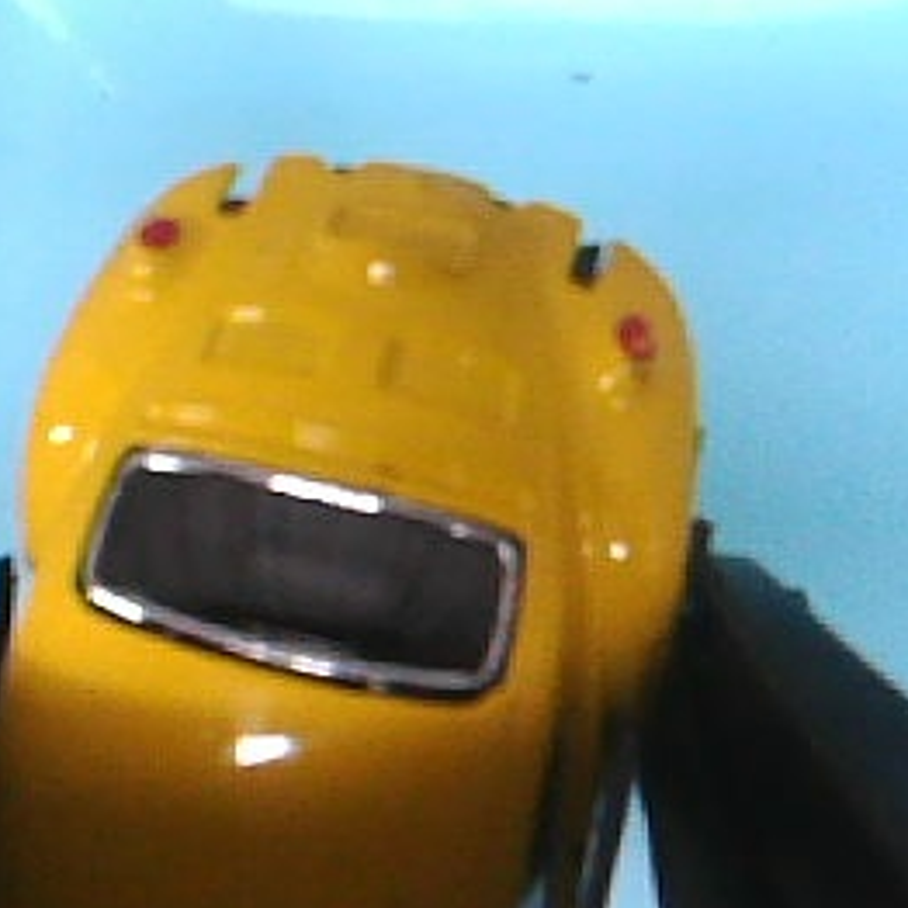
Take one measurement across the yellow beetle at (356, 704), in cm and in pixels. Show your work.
Physical size ~ 3.9 cm
Endpoints: (5, 649), (618, 746)
Size in the image = sqrt((618 - 5)**2 + (746 - 649)**2) = 621 px
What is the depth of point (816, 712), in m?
0.093
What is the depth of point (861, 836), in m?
0.083
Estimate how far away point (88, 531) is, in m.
0.103
